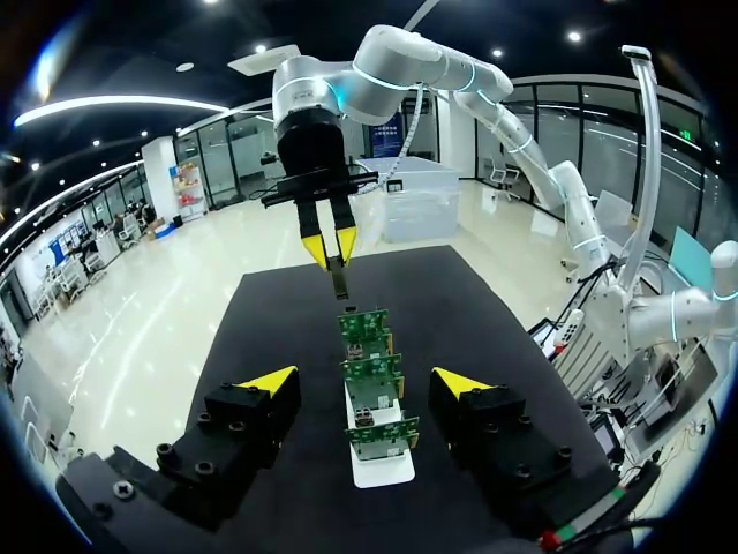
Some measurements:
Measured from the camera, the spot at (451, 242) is 2.66 m away.
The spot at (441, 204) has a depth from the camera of 2.46 m.
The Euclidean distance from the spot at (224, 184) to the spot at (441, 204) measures 5.27 m.
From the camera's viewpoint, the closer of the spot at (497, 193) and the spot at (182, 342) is the spot at (182, 342).
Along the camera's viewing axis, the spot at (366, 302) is 0.57 m out.
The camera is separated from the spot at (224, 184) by 4.89 m.
